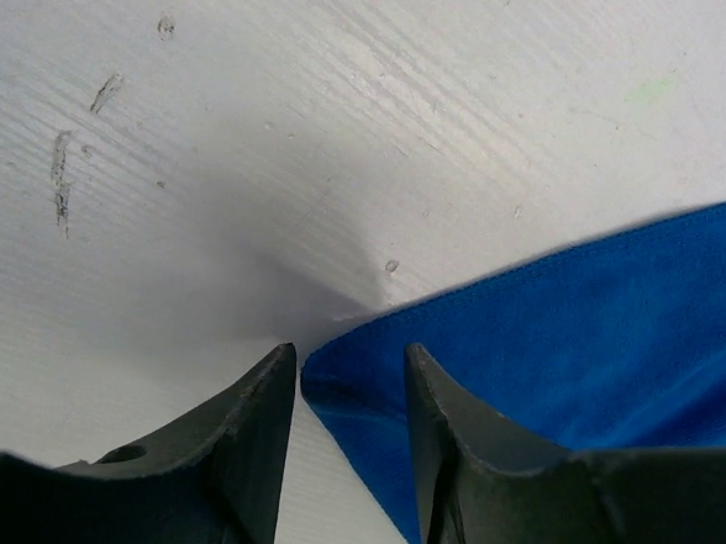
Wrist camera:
**Question:** Which is the more distant of the spot at pixel (573, 99) and the spot at pixel (90, 131)? Use a full sentence.
**Answer:** Of the spot at pixel (573, 99) and the spot at pixel (90, 131), the one with the larger depth is the spot at pixel (573, 99).

**Question:** Which is the more distant of the spot at pixel (146, 212) and the spot at pixel (325, 529)? Use a full sentence.
**Answer:** Of the spot at pixel (146, 212) and the spot at pixel (325, 529), the one with the larger depth is the spot at pixel (325, 529).

**Question:** Which is the more distant of the spot at pixel (704, 191) and the spot at pixel (238, 6)? Use a full sentence.
**Answer:** Of the spot at pixel (704, 191) and the spot at pixel (238, 6), the one with the larger depth is the spot at pixel (704, 191).

**Question:** Tell me if the spot at pixel (227, 239) is beyond 8 centimetres from the camera. Yes or no?
**Answer:** Yes.

**Question:** distance from the spot at pixel (90, 131) to the spot at pixel (325, 529)? Use a full sentence.
**Answer:** Taking depth into account, the spot at pixel (90, 131) and the spot at pixel (325, 529) are 16.9 centimetres apart.

